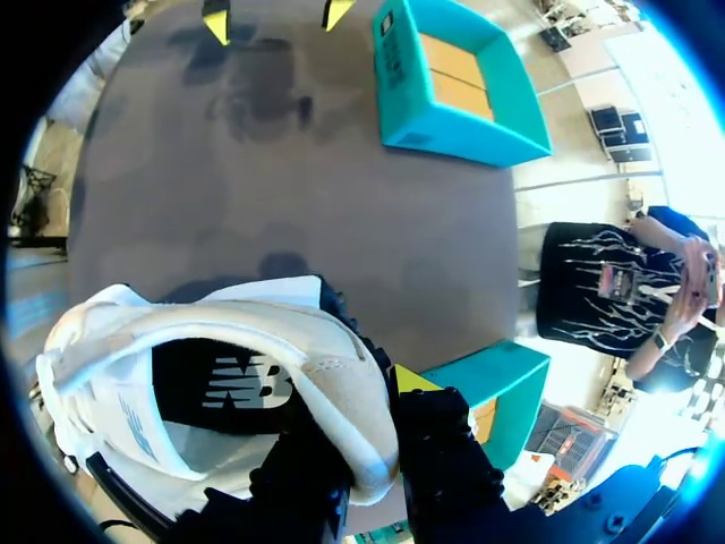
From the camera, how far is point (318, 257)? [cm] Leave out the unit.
33.1
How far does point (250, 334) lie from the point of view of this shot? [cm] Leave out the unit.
7.4
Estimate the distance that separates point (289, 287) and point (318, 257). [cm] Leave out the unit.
21.3
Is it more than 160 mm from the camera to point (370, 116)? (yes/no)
Yes.
